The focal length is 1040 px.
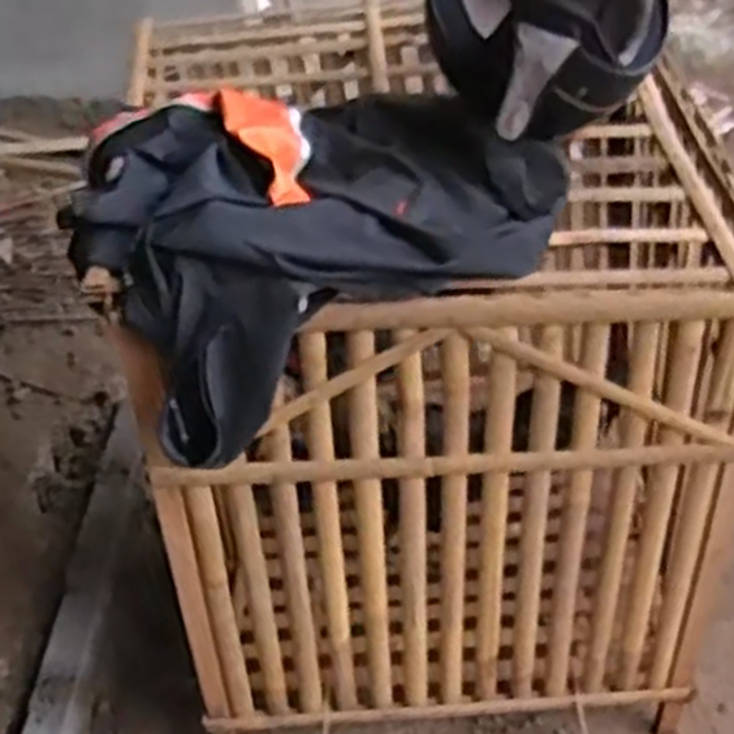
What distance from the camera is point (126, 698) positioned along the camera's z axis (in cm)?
165.8

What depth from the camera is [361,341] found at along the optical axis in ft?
3.564

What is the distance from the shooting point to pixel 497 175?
1192mm

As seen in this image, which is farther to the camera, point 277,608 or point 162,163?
point 277,608

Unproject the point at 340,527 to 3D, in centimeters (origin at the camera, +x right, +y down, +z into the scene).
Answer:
(-3.4, 20.4, 129.7)

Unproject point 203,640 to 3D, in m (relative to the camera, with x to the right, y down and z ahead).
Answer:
(-0.215, 0.360, 1.333)

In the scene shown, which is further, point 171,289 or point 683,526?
point 683,526

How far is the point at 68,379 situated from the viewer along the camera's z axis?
6.948ft

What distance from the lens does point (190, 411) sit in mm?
1036

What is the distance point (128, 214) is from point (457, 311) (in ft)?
1.199

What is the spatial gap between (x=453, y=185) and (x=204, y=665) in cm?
70.5

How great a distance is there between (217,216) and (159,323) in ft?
0.393

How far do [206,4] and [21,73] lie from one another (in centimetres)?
51.3

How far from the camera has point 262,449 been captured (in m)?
1.178

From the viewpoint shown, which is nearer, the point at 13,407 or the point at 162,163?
the point at 162,163

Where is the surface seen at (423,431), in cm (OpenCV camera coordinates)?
(6.3, 7.3, 115.0)

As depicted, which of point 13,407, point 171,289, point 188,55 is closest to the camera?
point 171,289

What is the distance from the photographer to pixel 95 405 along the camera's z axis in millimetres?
2075

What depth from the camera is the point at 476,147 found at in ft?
3.962

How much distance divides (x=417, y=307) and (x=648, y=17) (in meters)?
0.445

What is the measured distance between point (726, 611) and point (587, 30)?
3.241 ft

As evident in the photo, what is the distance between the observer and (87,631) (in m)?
1.679

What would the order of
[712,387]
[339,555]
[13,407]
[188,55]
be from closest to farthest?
[712,387] → [339,555] → [188,55] → [13,407]
